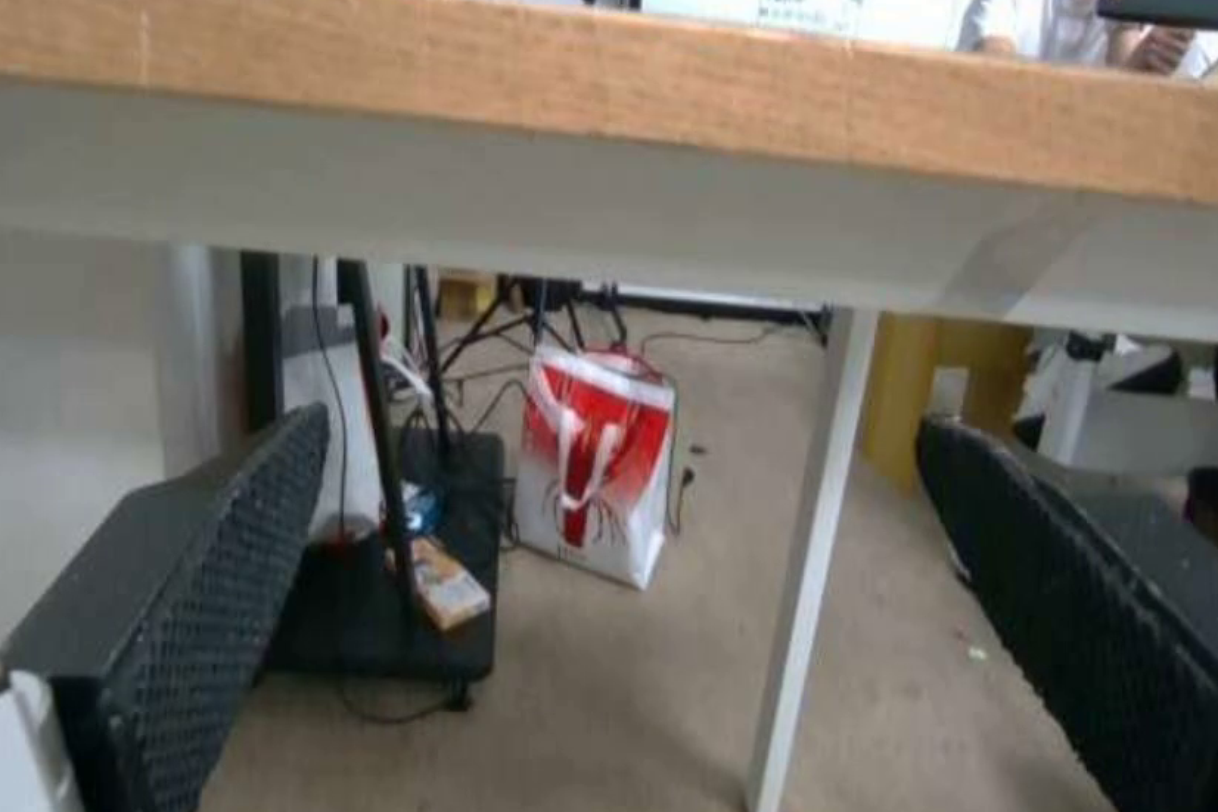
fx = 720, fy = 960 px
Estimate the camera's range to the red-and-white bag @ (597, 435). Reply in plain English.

The distance from the camera to the red-and-white bag @ (597, 435) is 133.1 centimeters.

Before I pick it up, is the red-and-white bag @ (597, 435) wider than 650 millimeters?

nope

